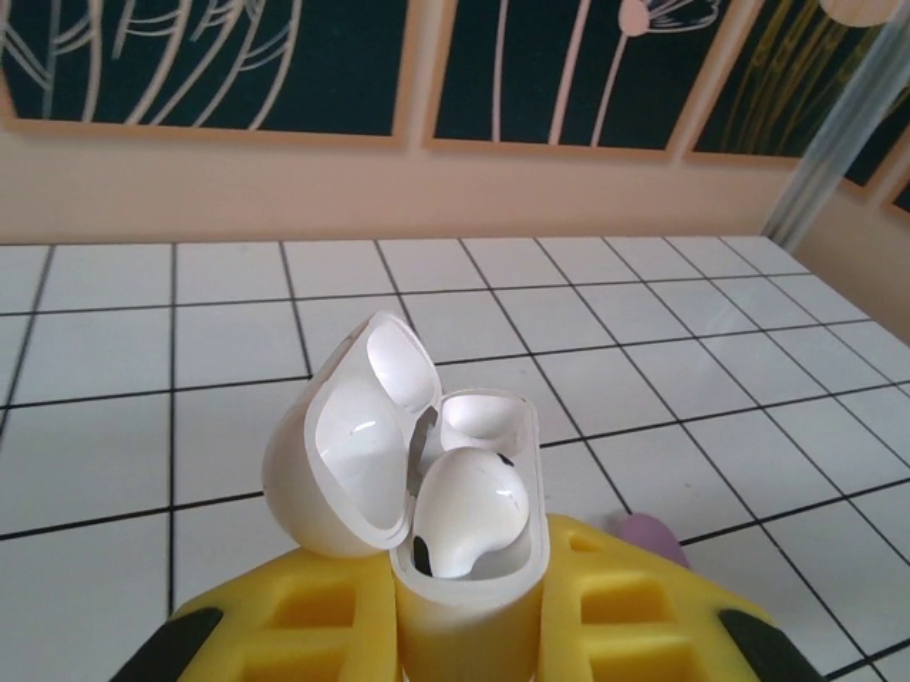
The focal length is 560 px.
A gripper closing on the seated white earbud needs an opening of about 15 millimetres.
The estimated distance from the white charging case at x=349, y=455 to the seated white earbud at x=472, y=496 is 18 millimetres.
